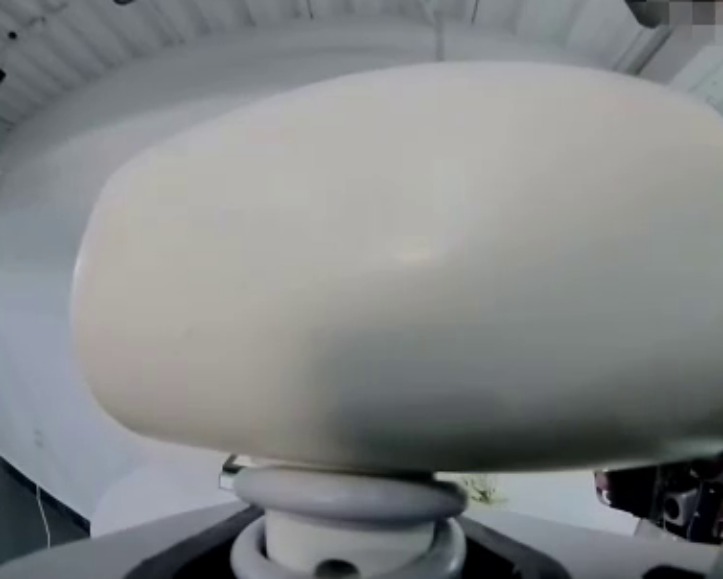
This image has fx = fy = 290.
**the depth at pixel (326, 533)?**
Measured from the camera, pixel (326, 533) is 0.051 meters away.

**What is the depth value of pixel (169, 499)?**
Looking through the camera, pixel (169, 499) is about 0.452 meters away.

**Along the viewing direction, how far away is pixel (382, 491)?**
The picture puts pixel (382, 491) at a depth of 0.052 meters.

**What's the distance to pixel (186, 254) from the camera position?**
From where the picture was taken, pixel (186, 254) is about 0.057 meters away.

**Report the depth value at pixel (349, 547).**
Pixel (349, 547) is at a depth of 0.050 meters.

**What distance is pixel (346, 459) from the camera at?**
Judging by eye, pixel (346, 459) is 0.054 meters from the camera.

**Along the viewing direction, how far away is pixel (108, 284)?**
Along the camera's viewing axis, pixel (108, 284) is 0.061 meters out.

